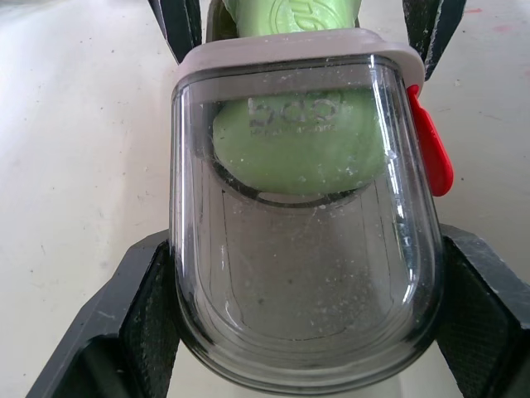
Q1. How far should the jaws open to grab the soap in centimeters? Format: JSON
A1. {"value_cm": 2.5}

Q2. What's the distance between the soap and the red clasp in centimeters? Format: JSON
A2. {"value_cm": 4.2}

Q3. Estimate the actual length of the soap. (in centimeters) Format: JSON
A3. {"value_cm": 3.9}

